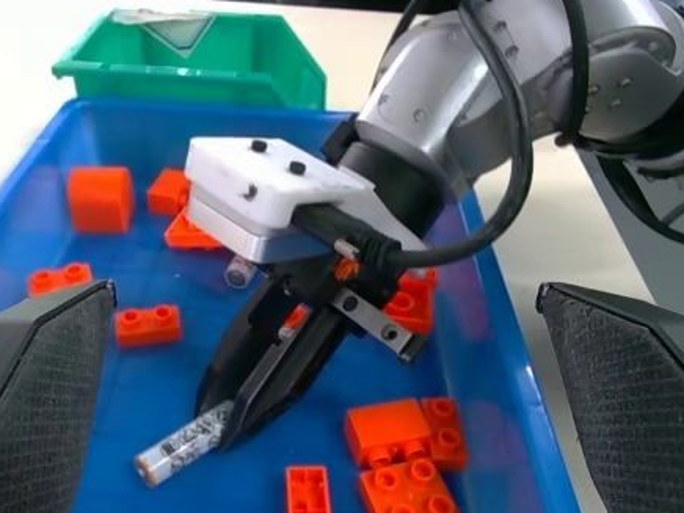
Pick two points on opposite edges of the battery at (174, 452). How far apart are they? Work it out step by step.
Physical size ≈ 3.9 cm
Edges: (140, 474), (226, 420)
Apparent size = sqrt((226 - 140)^2 + (474 - 420)^2) = 102 px
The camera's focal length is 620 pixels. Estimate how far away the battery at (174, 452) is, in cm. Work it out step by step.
Depth = focal length * physical size / apparent size = 620 * 3.9 / 102 = 23.7 cm
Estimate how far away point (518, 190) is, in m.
0.200
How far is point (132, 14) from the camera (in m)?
0.467
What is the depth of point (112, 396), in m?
0.270
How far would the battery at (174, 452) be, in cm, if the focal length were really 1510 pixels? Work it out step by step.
Depth = focal length * physical size / apparent size = 1510 * 3.9 / 102 = 57.7 cm
